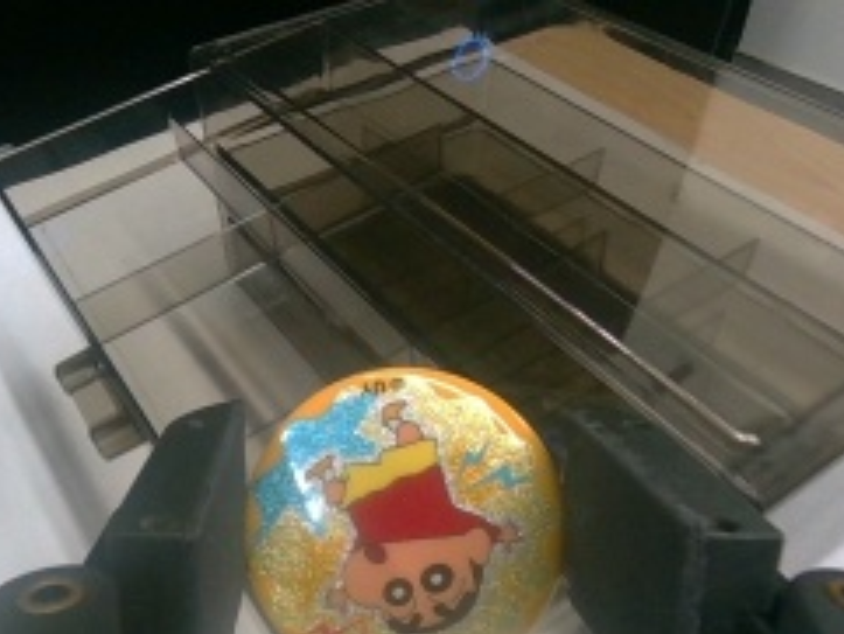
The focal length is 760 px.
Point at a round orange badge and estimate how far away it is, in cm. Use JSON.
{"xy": [404, 506], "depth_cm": 8.5}
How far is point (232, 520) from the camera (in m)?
0.086
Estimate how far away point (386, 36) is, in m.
0.292
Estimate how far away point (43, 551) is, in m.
0.256
